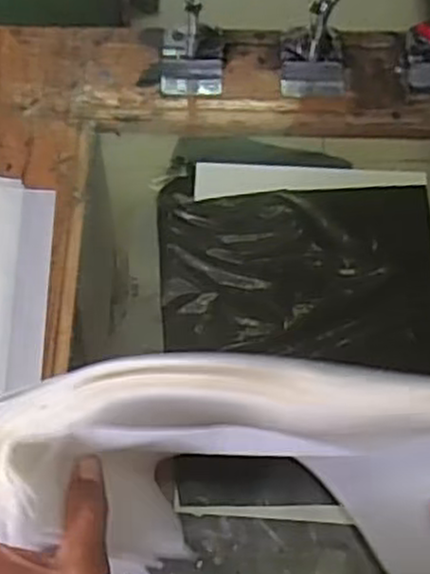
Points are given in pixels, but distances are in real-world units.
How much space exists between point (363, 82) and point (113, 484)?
0.45 m

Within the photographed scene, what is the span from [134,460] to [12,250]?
221 mm

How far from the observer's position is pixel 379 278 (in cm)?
67.2

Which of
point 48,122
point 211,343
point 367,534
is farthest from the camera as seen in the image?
point 48,122

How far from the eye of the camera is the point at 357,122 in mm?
734

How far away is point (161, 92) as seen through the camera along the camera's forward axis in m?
0.74

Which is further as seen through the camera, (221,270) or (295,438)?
(221,270)

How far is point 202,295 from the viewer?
65.9 centimetres

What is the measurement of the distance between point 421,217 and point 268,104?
18.0cm

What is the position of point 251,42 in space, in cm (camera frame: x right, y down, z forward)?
(3.5, -24.3, 77.1)

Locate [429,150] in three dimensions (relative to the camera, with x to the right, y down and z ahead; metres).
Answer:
(0.327, -0.208, 1.194)

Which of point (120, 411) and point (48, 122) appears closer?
point (120, 411)

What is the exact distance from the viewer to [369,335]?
651 mm

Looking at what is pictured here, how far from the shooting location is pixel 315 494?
593 millimetres

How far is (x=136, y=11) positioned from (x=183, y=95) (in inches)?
38.45

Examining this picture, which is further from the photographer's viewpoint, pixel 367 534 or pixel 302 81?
pixel 302 81

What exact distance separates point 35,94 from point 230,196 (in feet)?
0.72

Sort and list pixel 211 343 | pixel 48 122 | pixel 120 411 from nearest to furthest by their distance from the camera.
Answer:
pixel 120 411, pixel 211 343, pixel 48 122

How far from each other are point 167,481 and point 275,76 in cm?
41.0

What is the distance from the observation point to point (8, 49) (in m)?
0.75

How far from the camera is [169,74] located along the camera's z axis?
74.4 cm

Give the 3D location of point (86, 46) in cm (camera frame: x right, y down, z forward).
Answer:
(-13.1, -24.2, 76.7)

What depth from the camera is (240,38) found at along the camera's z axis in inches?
30.40
